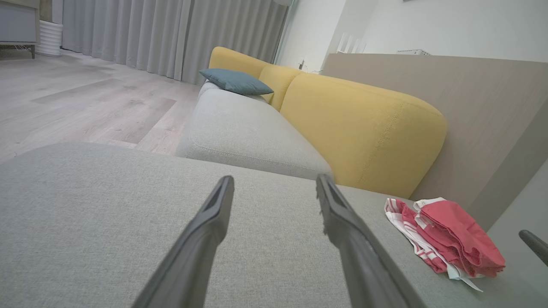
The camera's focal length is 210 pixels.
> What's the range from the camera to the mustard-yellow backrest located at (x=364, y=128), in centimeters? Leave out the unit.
76.6
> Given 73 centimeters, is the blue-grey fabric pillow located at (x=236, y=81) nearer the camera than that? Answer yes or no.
no
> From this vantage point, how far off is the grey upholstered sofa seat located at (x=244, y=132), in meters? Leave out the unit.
0.766
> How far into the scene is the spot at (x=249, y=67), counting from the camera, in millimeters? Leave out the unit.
2676
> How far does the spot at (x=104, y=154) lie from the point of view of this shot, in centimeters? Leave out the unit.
37.4
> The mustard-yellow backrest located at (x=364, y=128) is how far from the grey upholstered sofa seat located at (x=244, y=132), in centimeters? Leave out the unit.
43.8
